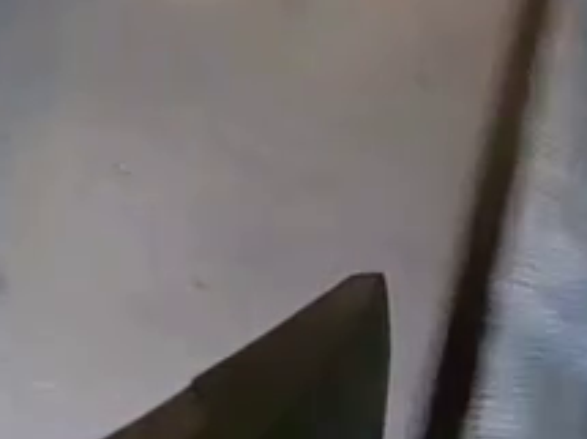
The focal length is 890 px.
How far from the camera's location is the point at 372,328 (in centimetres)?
9.3

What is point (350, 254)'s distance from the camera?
121mm

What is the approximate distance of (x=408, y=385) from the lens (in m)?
0.118

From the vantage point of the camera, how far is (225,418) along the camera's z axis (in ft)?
0.234

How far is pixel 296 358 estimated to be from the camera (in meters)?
0.081
